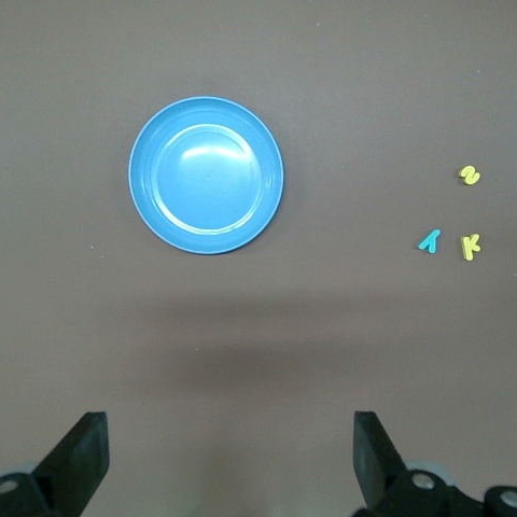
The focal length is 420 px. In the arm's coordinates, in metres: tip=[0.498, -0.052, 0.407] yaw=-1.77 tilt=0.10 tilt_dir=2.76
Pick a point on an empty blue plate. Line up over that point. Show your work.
Empty blue plate: pixel (207, 175)
Spot straight below the gripper: (256, 253)
Gap right in the picture ≈ -0.062 m
Gap up in the picture ≈ 0.106 m
Picture right, in the arm's axes = (cos(yaw), sin(yaw)) = (cos(-1.77), sin(-1.77)) = (-0.198, -0.980)
Picture up, in the arm's axes = (-sin(yaw), cos(yaw)) = (0.980, -0.198)
Move = gap right · picture right + gap up · picture up = -0.062 · (-0.198, -0.980) + 0.106 · (0.980, -0.198) = (0.116, 0.040) m
Target = tip + move = (0.498, -0.052) + (0.116, 0.040) = (0.614, -0.012) m
Length of the move = √(0.116² + 0.040²) = 0.123 m
Lined up before the move (within 0.02 m)? 0.123 ≥ 0.02, so no
